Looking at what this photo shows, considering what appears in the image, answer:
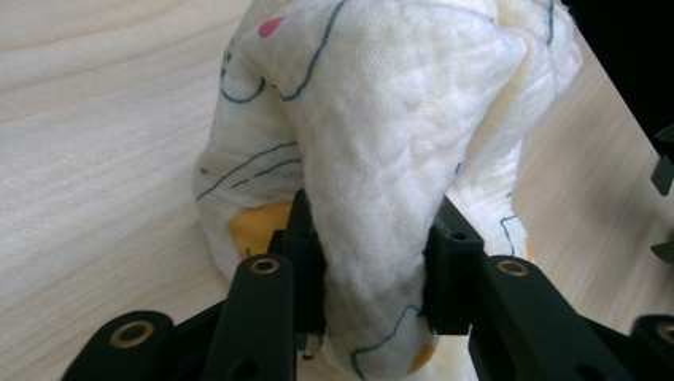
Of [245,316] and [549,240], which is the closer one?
[245,316]

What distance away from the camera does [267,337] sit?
0.05 m

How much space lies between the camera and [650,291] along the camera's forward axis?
0.885 ft

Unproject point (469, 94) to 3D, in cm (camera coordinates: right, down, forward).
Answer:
(2.9, -2.1, 7.4)

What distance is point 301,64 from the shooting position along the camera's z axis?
7.2 centimetres

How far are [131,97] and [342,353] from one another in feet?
0.41

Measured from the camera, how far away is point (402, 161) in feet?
0.23

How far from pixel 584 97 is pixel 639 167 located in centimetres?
8.7

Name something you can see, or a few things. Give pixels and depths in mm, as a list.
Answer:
- cloth (374,197): 71 mm

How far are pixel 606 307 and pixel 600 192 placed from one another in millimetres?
90

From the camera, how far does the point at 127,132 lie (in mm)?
133

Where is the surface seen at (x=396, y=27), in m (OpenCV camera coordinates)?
(0.012, -0.031, 0.066)

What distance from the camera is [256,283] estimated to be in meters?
0.07

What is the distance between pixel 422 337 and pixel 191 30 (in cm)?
15.6

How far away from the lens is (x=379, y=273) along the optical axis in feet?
0.24

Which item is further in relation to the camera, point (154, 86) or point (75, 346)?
point (154, 86)

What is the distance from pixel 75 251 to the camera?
11.6cm

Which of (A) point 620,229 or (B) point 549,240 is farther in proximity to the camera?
(A) point 620,229
